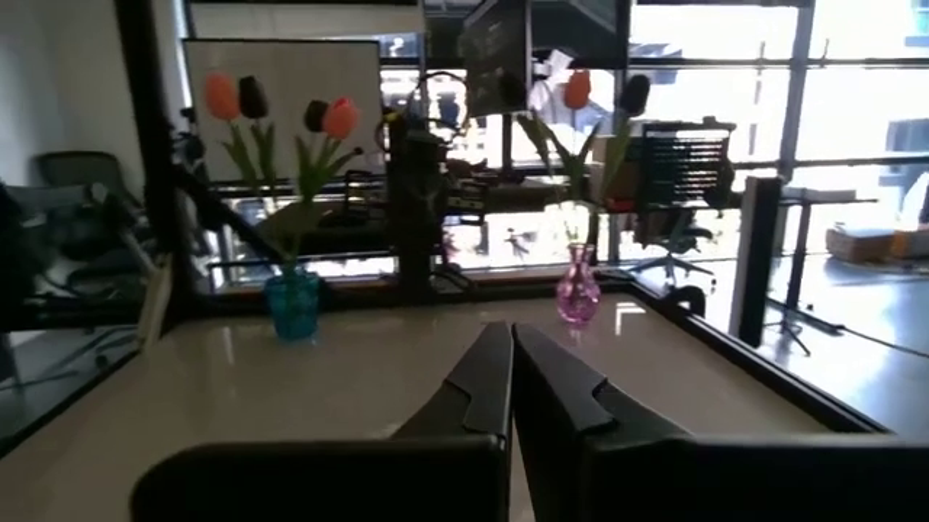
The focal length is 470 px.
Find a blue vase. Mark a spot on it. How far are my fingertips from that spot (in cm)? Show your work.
Where the fingertips would meet: pixel (518, 340), depth ≈ 10.9 cm
Blue vase: pixel (292, 289), depth ≈ 63.4 cm
Ahead = object depth − fingertip depth = 63.4 − 10.9 = 52.5 cm
Right of the fingertips ≈ -25.5 cm
Down from the fingertips ≈ 2.1 cm
Total distance = √(ahead² + right² + down²) = √(52.5² + (-25.5)² + 2.1²) = 58.4 cm
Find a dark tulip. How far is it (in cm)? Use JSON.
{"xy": [253, 102], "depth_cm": 52.7}
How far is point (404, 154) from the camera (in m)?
0.623
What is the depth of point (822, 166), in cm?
386.5
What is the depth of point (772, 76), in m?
3.705
